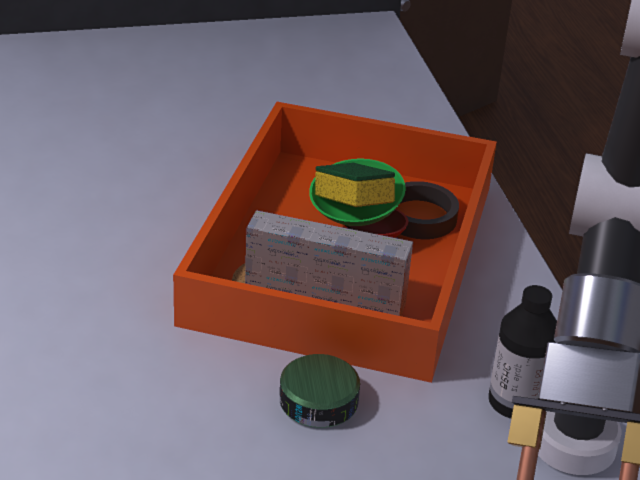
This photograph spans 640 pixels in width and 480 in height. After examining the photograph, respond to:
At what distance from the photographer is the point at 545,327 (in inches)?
52.33

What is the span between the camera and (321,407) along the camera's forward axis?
1344mm

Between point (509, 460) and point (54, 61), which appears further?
point (54, 61)

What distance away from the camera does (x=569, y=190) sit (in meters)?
2.871

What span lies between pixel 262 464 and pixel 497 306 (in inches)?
14.98

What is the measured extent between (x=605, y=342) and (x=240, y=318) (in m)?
0.542

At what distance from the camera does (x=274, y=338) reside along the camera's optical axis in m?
1.454

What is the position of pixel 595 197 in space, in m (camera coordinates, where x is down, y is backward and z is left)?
(-0.034, -1.035, -0.219)

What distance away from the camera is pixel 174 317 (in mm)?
1476

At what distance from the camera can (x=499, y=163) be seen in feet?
9.662

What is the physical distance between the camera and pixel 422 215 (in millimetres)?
1681

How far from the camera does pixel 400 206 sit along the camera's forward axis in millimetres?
1694

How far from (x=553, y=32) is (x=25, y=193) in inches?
83.51

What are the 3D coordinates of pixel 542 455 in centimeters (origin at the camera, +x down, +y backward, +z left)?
(22.1, -133.6, -22.9)

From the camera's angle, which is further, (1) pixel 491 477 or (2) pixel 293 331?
(2) pixel 293 331

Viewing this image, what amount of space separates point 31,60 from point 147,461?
854 mm

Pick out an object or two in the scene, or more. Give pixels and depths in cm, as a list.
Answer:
- can [319, 390]: 136.0 cm
